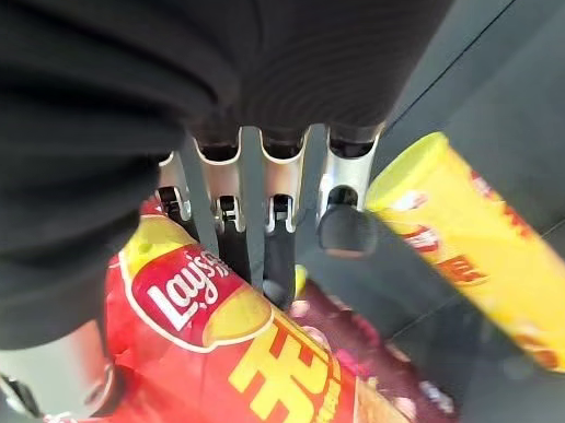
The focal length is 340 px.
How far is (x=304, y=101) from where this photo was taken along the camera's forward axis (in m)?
0.079

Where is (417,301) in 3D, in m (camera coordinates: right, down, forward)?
(0.188, 0.125, 0.478)

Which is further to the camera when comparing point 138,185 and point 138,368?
point 138,368

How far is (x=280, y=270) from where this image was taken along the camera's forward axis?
0.144m

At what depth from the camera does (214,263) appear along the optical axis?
11.0cm

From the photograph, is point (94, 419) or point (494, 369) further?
point (494, 369)

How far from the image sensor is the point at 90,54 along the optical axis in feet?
0.156

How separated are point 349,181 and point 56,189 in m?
0.086

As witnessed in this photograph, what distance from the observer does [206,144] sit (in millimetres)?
111

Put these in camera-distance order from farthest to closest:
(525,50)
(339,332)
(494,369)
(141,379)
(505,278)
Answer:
(525,50), (494,369), (339,332), (505,278), (141,379)

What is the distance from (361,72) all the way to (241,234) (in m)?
0.082

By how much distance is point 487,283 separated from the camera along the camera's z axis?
0.734ft

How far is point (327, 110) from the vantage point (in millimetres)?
83

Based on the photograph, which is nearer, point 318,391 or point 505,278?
point 318,391

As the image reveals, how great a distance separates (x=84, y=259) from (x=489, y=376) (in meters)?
0.388

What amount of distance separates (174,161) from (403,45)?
8.3 cm

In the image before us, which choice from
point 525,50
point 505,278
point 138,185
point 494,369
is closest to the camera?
point 138,185

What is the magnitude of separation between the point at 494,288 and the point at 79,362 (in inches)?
9.36

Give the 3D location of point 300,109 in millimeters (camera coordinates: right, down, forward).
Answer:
(4, -23, 82)

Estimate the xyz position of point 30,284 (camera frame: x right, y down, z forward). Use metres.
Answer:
(-0.040, 0.012, 0.053)

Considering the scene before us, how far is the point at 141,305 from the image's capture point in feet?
0.295

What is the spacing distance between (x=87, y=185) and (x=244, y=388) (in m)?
0.063

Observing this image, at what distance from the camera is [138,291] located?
0.301 feet
